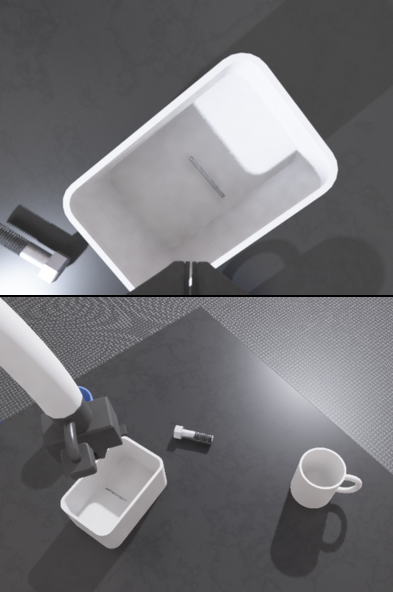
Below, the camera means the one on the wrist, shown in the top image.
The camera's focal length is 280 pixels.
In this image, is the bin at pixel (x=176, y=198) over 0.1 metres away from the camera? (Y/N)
Y.
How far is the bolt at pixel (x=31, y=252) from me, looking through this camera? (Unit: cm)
Around 26.8 centimetres.
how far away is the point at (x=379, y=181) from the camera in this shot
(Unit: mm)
Around 256 millimetres.
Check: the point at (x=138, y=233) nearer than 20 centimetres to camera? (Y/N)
N.
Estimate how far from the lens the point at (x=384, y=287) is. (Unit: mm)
Around 270 millimetres.
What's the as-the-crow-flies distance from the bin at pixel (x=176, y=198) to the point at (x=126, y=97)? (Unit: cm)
Around 10.4 centimetres.
